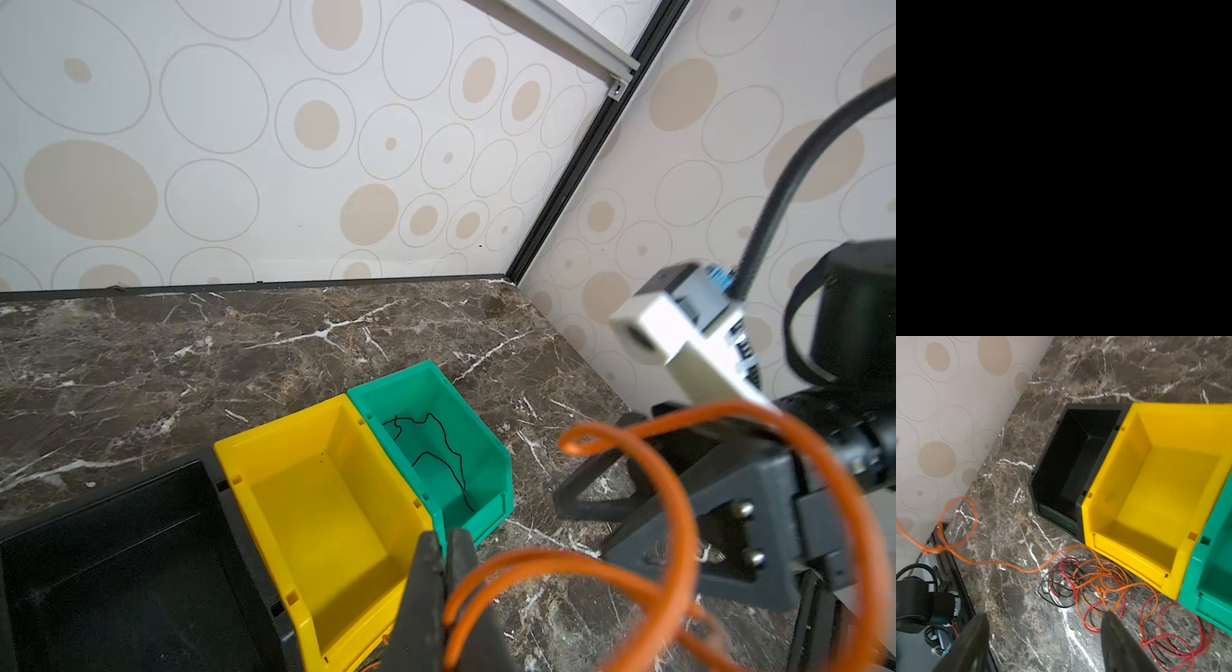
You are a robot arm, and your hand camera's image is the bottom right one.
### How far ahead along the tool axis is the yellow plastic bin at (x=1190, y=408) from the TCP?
6.8in

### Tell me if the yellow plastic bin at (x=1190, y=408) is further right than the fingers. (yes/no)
yes

